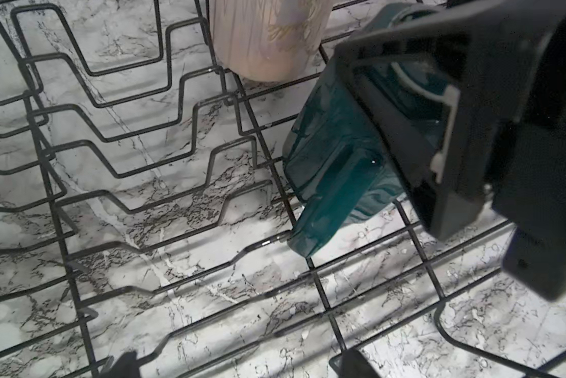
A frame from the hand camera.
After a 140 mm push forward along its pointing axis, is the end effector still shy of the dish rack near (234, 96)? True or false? True
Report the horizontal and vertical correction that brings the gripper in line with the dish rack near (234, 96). Correction is 1 mm to the right and 17 mm up.
